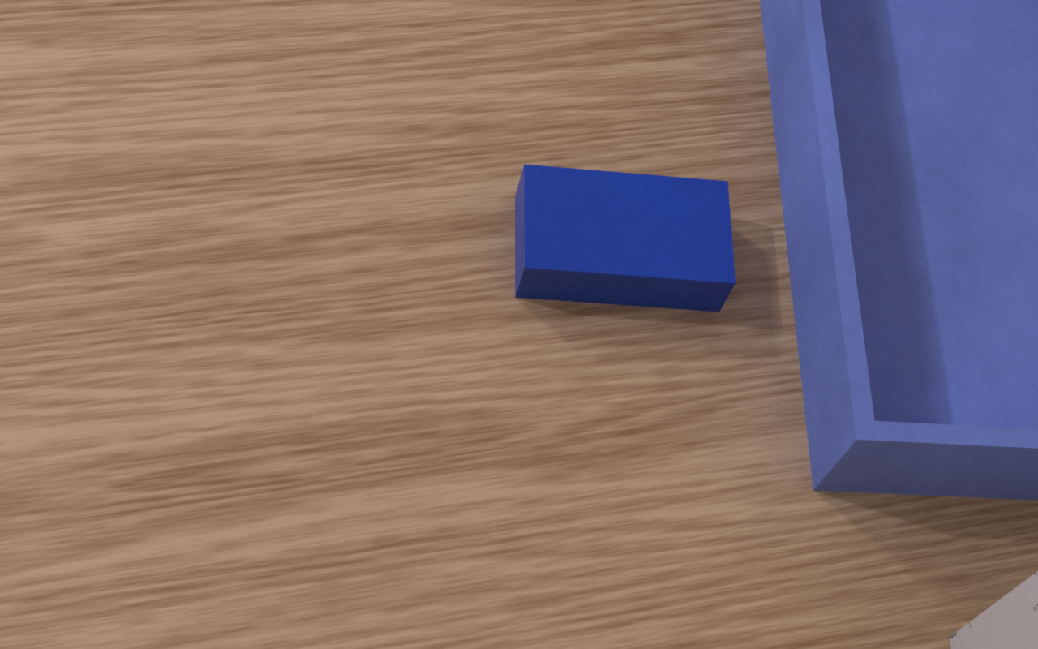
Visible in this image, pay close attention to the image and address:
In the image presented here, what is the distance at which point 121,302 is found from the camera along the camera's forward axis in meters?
0.543

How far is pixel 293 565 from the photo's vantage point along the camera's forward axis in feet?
1.672

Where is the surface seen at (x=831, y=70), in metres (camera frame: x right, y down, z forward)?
(0.123, -0.100, 0.633)

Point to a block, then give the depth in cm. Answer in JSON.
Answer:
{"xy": [623, 238], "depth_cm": 56.0}

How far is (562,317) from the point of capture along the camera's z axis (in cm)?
56.6

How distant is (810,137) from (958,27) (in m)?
0.121

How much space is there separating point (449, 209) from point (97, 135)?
0.418 feet

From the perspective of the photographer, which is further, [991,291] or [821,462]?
[991,291]

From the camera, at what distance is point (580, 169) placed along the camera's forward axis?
570 mm

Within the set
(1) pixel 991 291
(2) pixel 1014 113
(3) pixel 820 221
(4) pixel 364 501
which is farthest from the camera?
(2) pixel 1014 113

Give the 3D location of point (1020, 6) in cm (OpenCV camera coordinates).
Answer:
(20.7, -13.1, 66.4)

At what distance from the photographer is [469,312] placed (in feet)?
1.841

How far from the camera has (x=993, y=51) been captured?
650 mm

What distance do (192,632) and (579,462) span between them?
13.8 cm

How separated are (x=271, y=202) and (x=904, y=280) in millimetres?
232

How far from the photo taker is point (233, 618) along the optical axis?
0.499 metres

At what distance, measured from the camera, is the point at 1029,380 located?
1.904 feet

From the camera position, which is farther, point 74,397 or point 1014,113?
point 1014,113
